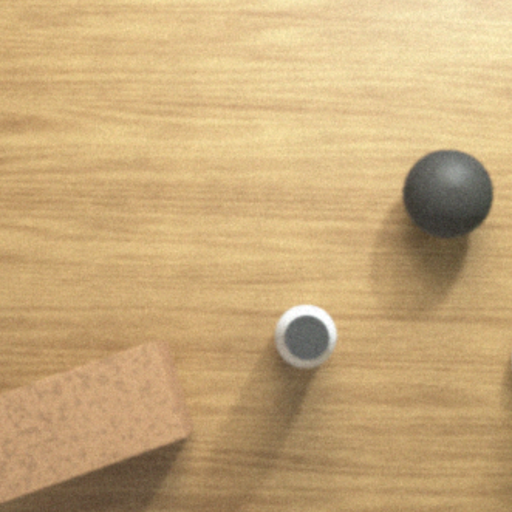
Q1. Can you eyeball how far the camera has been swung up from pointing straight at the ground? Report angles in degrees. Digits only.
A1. 5

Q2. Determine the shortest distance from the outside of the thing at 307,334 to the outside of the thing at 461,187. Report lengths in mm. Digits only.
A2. 95

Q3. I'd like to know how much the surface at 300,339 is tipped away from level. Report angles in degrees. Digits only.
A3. 0

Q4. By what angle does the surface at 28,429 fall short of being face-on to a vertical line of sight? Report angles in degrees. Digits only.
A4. 0

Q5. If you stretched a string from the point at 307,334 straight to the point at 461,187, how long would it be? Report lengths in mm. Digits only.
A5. 152

